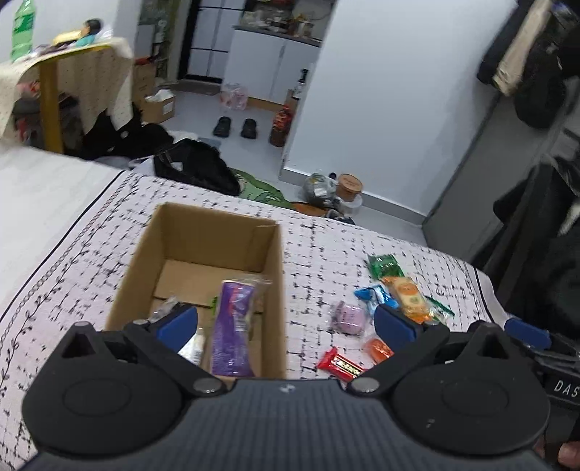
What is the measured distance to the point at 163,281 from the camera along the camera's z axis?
333 millimetres

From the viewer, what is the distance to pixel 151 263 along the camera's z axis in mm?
298

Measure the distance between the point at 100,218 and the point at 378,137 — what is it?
1.288 metres

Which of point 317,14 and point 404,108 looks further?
point 317,14

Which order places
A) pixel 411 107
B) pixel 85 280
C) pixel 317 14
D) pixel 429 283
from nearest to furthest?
pixel 85 280 < pixel 429 283 < pixel 411 107 < pixel 317 14

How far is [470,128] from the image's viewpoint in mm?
1106

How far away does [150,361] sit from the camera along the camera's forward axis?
67 mm

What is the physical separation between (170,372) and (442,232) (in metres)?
1.569

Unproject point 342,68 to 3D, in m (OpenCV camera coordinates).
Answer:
(0.263, -0.810, 1.052)

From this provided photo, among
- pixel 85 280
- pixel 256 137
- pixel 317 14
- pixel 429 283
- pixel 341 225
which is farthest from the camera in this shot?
pixel 317 14

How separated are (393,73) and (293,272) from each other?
1151 millimetres

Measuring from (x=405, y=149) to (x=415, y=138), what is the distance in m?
0.086

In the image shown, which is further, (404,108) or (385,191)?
(385,191)

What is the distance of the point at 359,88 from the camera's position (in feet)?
3.632

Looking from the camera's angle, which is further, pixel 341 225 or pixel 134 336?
pixel 341 225

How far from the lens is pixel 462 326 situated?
0.392m

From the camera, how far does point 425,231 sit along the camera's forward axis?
151.4cm

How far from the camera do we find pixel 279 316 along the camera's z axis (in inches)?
9.69

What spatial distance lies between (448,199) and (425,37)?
0.905m

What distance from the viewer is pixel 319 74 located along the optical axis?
3.572 ft

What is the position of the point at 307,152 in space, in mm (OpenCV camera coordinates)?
(115, -477, 1383)

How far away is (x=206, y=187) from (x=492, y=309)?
1.034 metres

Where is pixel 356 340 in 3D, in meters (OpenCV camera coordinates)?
(0.098, 0.136, 0.349)
